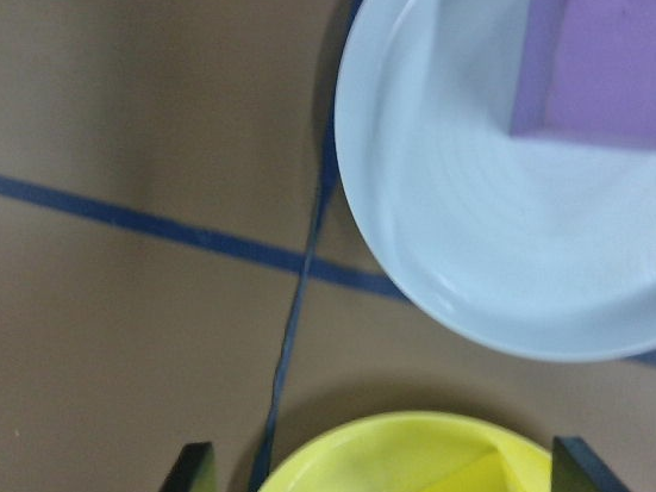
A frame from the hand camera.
Is the yellow plate at (x=348, y=479) located more distant from the camera compared to the purple block at (x=629, y=49)? (yes/no)
=> Yes.
Pixel (x=391, y=373) closer than pixel (x=572, y=68)? (yes/no)
=> No.
Tell me the distance between the camera and the pale blue plate at (x=455, y=254).
=> 24.6 cm.
